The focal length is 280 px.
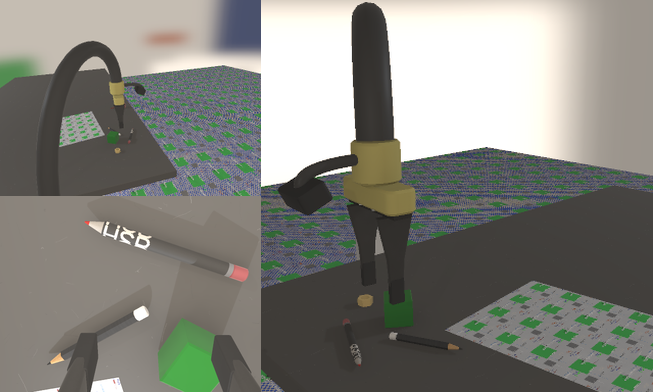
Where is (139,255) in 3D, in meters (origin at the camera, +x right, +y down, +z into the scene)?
(0.006, -0.027, 0.200)

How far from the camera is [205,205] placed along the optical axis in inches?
7.27

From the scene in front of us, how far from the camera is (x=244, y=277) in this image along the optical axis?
0.192 metres

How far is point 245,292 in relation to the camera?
0.206 metres

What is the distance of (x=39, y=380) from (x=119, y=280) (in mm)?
121

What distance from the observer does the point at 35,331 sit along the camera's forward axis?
0.229 metres

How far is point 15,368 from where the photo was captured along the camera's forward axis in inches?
9.62

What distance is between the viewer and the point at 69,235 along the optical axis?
0.647 ft

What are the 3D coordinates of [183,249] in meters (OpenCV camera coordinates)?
(0.036, -0.030, 0.189)

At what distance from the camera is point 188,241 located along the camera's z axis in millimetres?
194

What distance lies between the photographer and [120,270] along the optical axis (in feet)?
0.673

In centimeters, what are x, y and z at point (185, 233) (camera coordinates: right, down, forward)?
(3.8, -4.1, 19.2)

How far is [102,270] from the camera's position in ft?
0.676
